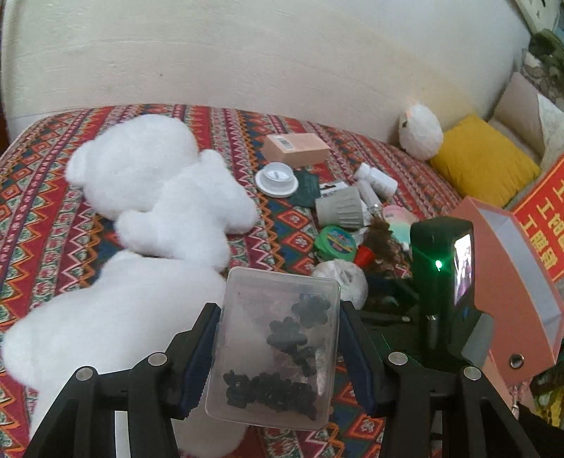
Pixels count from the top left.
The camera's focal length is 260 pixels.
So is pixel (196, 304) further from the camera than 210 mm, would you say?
No.
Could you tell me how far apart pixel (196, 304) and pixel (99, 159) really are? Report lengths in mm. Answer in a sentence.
The segment joining pixel (196, 304) and pixel (99, 159) has a length of 167 mm.
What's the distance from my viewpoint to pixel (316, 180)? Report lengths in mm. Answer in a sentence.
Judging by eye, pixel (316, 180) is 399 mm from the camera.
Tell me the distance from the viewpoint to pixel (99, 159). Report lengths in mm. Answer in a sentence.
The scene depth at pixel (99, 159) is 193 mm.
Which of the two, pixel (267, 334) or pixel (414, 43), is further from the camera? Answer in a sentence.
Of pixel (267, 334) and pixel (414, 43), the more remote from the camera is pixel (414, 43).
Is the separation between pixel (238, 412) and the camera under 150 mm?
Yes.
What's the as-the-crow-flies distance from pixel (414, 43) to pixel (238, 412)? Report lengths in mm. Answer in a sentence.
Pixel (238, 412) lies at a distance from pixel (414, 43) of about 830 mm.
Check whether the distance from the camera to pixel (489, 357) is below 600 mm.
Yes.
